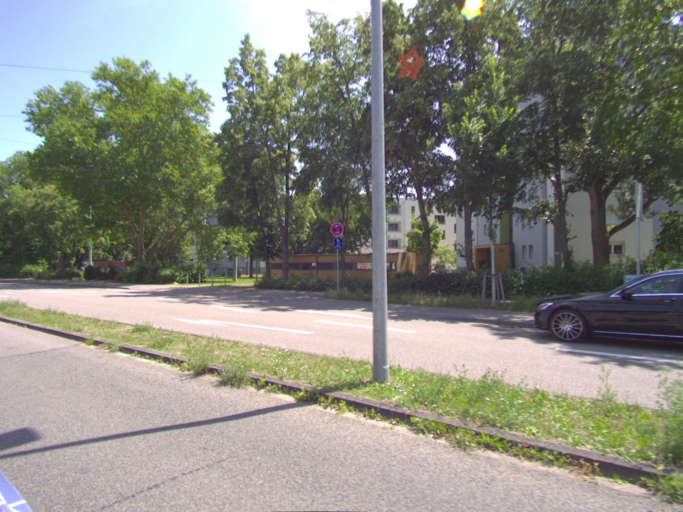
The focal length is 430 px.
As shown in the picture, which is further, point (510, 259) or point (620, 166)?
point (510, 259)

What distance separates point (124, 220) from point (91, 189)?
736 cm

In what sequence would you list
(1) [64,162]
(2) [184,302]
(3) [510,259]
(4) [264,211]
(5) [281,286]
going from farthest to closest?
(3) [510,259], (1) [64,162], (4) [264,211], (5) [281,286], (2) [184,302]

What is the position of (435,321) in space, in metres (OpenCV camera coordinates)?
(2.68, 1.82, 12.33)

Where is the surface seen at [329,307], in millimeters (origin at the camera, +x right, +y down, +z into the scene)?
(-481, 1954, 16528)

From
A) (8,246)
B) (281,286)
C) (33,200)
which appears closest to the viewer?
(281,286)

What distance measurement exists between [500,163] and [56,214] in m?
49.5

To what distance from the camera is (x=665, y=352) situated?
7509mm

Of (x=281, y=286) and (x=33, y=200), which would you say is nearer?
(x=281, y=286)

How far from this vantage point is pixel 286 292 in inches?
1023

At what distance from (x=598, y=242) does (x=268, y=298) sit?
23.3 meters

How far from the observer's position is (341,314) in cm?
1398

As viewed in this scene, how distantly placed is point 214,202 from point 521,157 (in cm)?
2246

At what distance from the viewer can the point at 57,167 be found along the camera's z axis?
32.4m

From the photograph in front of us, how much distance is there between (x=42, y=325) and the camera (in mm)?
9855

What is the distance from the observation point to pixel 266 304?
18268 mm

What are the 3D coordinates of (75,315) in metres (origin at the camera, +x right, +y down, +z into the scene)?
(-8.53, 1.84, 13.26)

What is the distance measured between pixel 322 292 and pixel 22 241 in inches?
1842

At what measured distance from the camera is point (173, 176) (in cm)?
3402

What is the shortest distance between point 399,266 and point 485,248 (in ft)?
72.0

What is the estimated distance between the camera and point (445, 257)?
58571mm

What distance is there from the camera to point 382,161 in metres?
4.86

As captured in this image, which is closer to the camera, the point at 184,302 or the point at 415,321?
the point at 415,321
